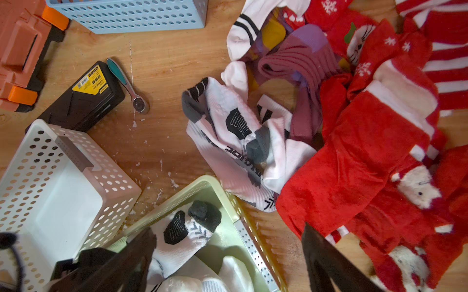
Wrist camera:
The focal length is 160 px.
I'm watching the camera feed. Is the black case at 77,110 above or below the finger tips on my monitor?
above
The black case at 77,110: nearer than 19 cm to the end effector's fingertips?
no
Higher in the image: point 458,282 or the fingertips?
the fingertips
